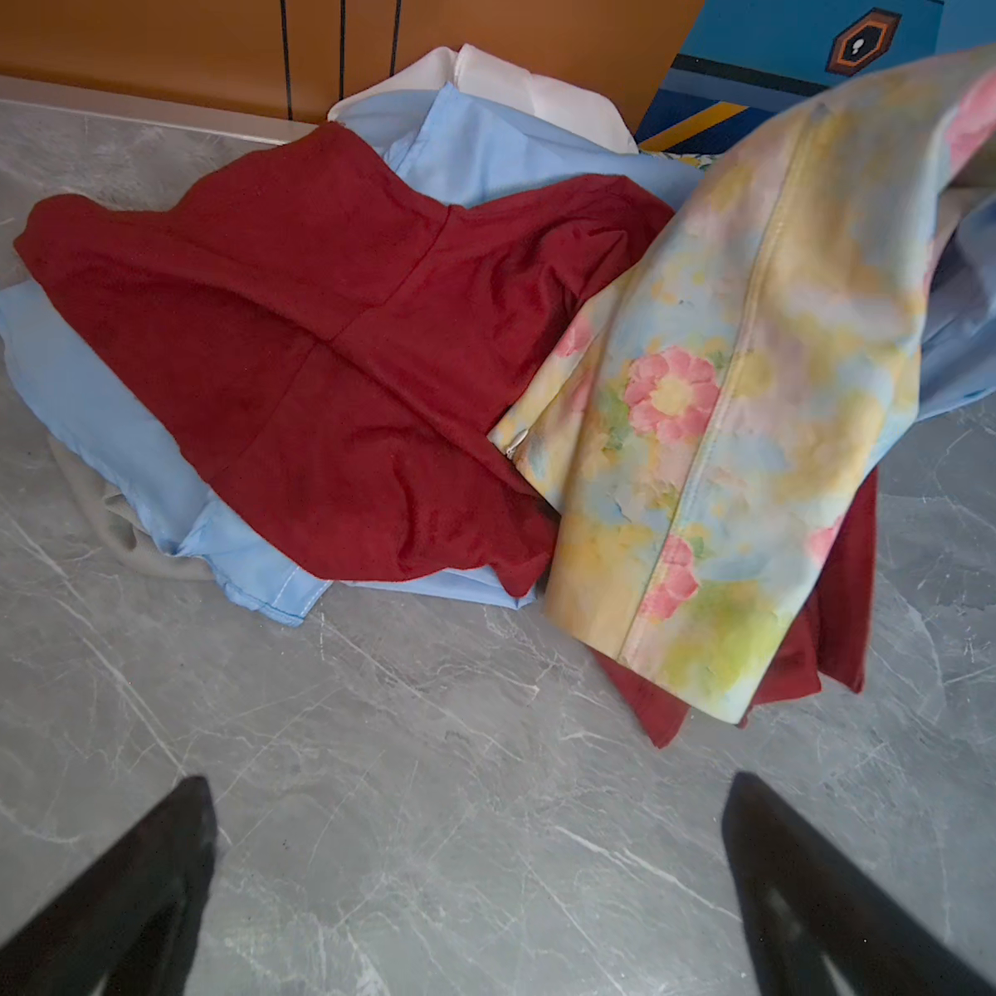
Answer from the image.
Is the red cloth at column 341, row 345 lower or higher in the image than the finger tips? In the image, the red cloth at column 341, row 345 appears higher than the finger tips.
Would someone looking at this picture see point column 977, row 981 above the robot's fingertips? No.
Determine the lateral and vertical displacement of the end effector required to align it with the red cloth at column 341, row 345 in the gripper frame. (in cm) Aligning the claw with the red cloth at column 341, row 345 in the gripper's frame takes 6.1 cm to the left and 2.5 cm up.
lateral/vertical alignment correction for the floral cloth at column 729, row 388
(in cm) 11.7 cm to the right and 1.3 cm up, then it's aligned.
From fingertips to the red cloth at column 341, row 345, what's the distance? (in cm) I estimate 22.0 cm.
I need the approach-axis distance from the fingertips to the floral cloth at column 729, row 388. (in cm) The floral cloth at column 729, row 388: 17.9 cm.
